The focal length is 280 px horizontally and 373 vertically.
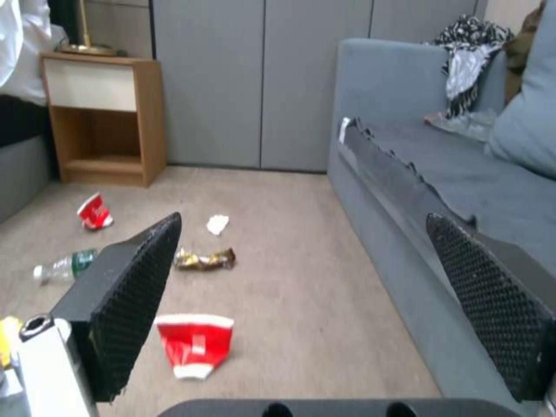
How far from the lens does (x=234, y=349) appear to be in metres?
0.61

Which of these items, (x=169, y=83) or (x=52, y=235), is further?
(x=169, y=83)

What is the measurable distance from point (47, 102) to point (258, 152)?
3.204 ft

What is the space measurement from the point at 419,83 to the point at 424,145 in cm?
60.1

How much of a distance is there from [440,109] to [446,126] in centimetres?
24.0

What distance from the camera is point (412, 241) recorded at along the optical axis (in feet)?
2.21

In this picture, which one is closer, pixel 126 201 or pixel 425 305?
pixel 425 305

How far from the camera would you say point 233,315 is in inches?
27.32

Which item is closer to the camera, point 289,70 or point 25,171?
point 25,171

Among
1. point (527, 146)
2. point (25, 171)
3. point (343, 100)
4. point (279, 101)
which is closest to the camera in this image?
point (527, 146)

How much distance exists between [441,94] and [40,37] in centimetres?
178.1

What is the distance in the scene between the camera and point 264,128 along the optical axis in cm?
160.4

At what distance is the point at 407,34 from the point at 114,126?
1586mm

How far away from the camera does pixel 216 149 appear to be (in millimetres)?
1621

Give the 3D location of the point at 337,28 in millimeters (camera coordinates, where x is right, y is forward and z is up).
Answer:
(308, 1456, 702)

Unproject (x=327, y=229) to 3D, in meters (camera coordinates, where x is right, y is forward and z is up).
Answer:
(0.193, 1.106, -0.062)

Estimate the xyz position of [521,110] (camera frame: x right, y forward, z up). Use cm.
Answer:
(74.2, 84.6, 22.3)

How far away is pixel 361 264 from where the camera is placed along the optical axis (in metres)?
0.92

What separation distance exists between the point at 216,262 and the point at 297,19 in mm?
1064

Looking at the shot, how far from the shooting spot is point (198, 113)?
155.1 centimetres

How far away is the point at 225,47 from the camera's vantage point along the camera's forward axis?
1452 millimetres

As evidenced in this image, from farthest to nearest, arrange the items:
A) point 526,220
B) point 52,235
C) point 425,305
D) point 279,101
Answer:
point 279,101 > point 52,235 > point 425,305 > point 526,220

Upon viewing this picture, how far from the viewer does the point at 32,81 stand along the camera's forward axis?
1088 millimetres
